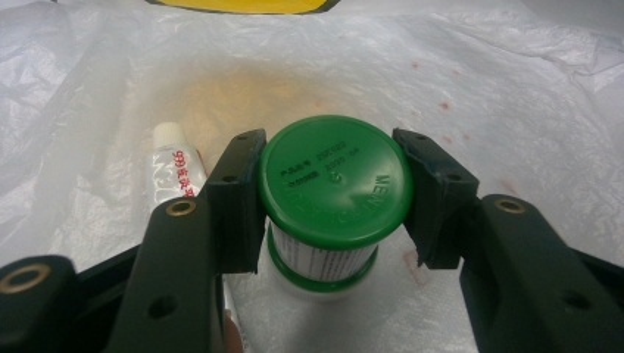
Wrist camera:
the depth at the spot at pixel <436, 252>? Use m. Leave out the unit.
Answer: 0.075
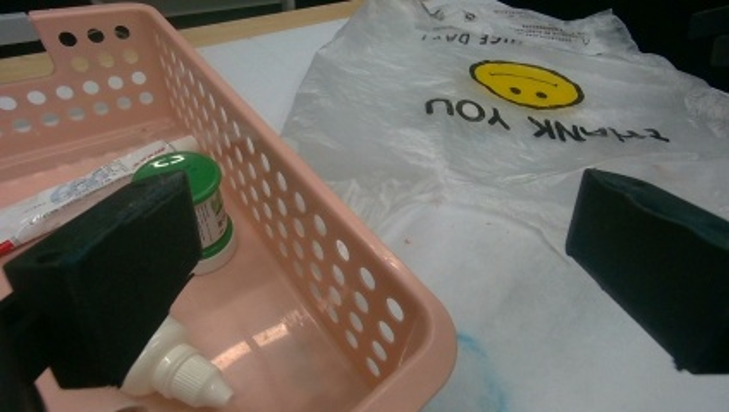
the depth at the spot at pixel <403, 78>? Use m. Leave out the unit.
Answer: 0.362
